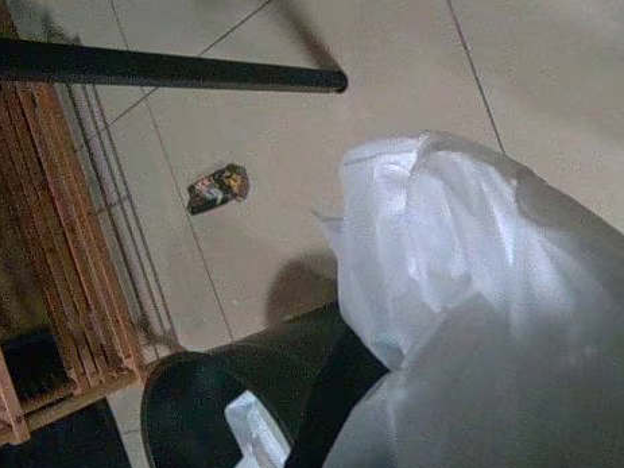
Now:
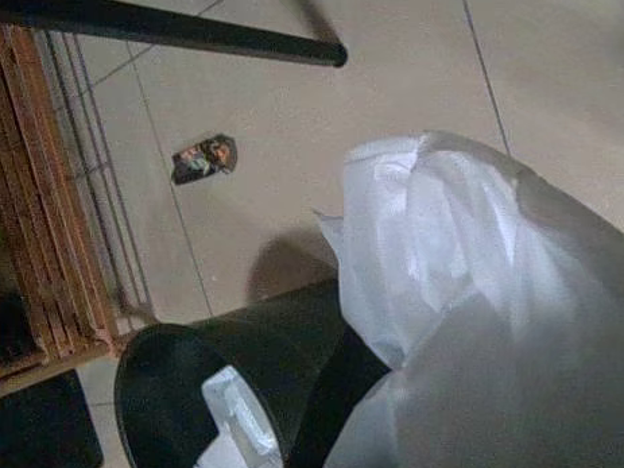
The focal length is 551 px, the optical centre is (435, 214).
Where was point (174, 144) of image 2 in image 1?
[188, 176]
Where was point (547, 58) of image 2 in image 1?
[540, 73]
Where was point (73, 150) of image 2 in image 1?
[94, 186]
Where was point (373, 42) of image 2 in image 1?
[372, 67]
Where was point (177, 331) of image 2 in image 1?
[198, 357]
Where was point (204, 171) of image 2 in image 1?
[217, 201]
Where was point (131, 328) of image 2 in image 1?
[157, 356]
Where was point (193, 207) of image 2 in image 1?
[209, 235]
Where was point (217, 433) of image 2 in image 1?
[241, 456]
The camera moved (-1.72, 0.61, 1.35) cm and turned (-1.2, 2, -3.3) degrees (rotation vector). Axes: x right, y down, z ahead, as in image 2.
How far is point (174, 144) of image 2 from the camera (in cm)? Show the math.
Same point in image 1: (188, 176)
Lens distortion: small
Corrected for the turn = (188, 176) rotated by (1.2, -2, 3.3) degrees = (167, 149)
Shift in x = 167 - 174 = -7 px, too small to triangulate
Depth ≈ 86.3 cm
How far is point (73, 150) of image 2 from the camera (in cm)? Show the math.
Same point in image 1: (94, 186)
Lens distortion: small
Corrected for the turn = (94, 186) rotated by (1.2, -2, 3.3) degrees = (69, 153)
Shift in x = 69 - 73 = -4 px, too small to triangulate
Depth ≈ 100.5 cm
